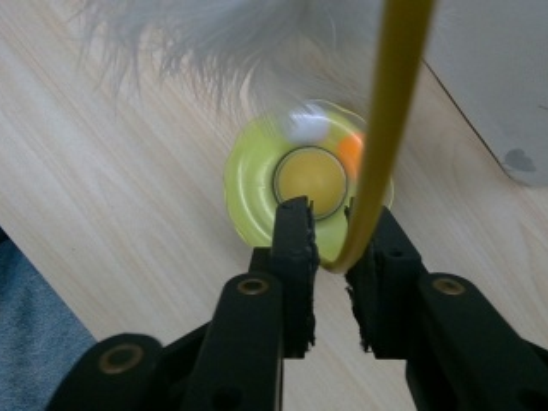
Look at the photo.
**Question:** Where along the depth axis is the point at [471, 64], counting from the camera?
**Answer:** 0.199 m or so.

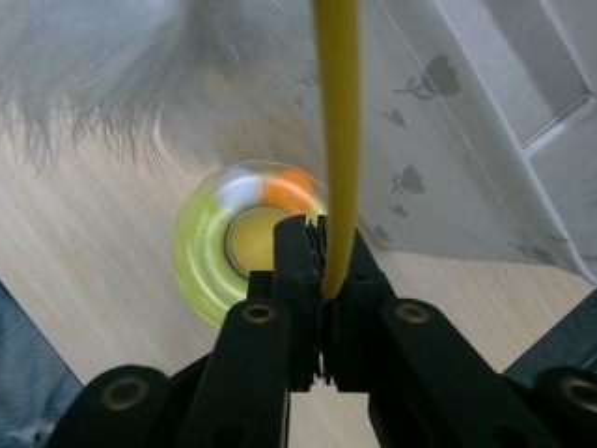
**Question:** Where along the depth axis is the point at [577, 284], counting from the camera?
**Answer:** 0.421 m or so.

